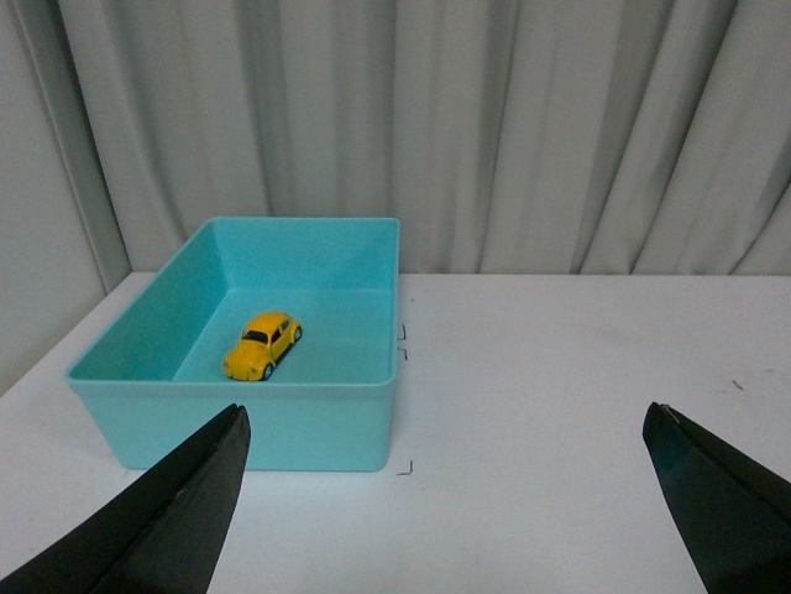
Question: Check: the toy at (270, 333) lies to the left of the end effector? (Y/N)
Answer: Y

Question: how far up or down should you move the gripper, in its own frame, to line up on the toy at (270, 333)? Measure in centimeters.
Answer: 20.0 down

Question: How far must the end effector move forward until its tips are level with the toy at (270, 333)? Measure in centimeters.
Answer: 33.1

